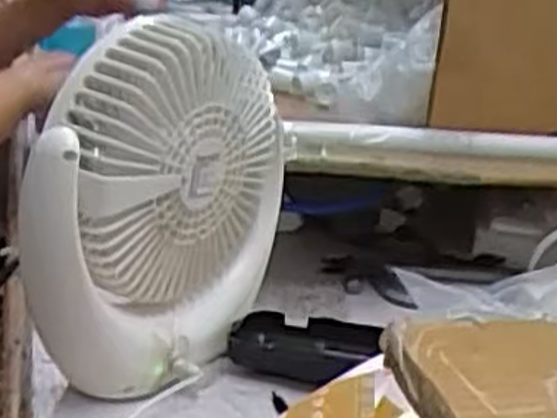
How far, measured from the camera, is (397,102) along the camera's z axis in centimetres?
77.4

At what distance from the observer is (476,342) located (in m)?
0.361

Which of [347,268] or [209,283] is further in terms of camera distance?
[347,268]

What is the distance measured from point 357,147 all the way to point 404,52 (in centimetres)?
8.7

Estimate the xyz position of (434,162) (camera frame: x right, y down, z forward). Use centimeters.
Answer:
(11.5, -3.4, 72.2)

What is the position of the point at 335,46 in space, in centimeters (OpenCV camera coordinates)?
(5.5, -15.7, 94.5)

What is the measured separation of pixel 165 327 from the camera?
1.990ft

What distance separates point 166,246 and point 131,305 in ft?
0.132

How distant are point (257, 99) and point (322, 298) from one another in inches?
8.15

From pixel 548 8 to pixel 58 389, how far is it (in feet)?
1.465

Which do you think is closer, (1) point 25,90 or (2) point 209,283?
(2) point 209,283

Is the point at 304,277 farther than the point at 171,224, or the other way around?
the point at 304,277

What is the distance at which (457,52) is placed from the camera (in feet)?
2.477

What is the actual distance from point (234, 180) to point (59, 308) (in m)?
0.133

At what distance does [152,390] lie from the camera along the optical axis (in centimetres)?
59.1

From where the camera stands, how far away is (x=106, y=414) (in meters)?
0.573

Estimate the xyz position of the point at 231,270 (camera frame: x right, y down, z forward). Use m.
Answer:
(-0.030, 0.040, 0.646)

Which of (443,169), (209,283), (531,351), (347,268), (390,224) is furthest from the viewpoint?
(390,224)

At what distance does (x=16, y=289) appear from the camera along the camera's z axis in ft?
2.315

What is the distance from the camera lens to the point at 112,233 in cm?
54.5

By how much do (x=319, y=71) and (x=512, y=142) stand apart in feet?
0.809

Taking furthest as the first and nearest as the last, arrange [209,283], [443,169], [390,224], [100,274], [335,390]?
1. [390,224]
2. [443,169]
3. [209,283]
4. [100,274]
5. [335,390]

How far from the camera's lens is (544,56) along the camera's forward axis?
2.610 ft
